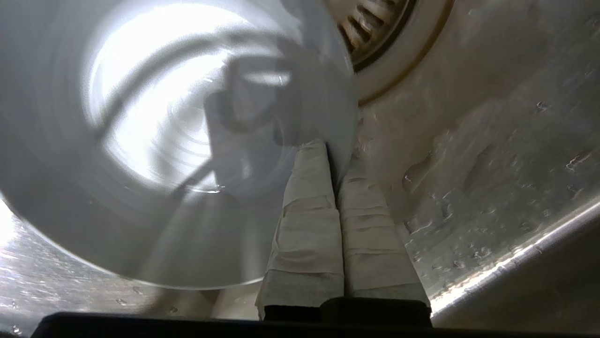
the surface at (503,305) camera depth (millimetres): 228
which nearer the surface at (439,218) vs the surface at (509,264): surface at (439,218)
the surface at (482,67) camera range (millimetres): 148
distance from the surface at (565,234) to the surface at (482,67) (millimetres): 151
